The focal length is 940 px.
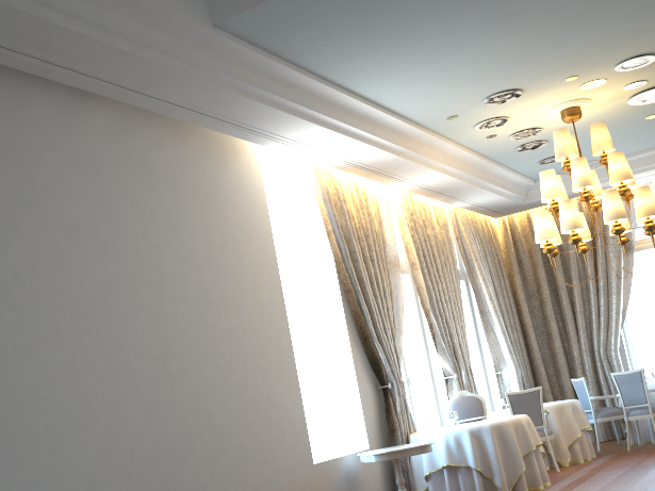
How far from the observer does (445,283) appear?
1388 cm

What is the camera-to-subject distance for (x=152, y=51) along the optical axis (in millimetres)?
7041

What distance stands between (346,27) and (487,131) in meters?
4.52

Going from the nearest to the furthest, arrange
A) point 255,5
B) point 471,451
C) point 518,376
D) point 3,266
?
1. point 3,266
2. point 255,5
3. point 471,451
4. point 518,376

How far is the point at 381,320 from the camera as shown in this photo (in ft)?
37.8

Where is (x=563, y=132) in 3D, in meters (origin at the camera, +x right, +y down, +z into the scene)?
(2.73, -1.30, 11.28)

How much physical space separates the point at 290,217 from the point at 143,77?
14.3 feet

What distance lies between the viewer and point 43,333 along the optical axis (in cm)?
658

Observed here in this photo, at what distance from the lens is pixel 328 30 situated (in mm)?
7861

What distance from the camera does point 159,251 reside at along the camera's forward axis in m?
8.09

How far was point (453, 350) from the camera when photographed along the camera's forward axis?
1347 centimetres

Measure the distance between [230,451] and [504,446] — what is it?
3.73m

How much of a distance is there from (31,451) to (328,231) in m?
5.49

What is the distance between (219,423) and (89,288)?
6.19 ft

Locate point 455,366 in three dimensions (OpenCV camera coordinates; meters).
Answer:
(1.80, 1.72, 13.48)

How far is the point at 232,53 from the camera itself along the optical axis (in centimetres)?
779

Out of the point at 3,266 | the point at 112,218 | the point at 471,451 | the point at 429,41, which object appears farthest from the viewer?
the point at 471,451

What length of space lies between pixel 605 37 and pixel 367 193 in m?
3.88

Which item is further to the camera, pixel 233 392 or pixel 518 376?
pixel 518 376

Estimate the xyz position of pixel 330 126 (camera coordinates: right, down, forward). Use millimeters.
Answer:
(26, -1209, 9714)

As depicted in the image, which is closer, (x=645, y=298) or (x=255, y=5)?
(x=255, y=5)

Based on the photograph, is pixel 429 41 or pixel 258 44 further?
pixel 429 41

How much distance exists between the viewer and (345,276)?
1109 cm
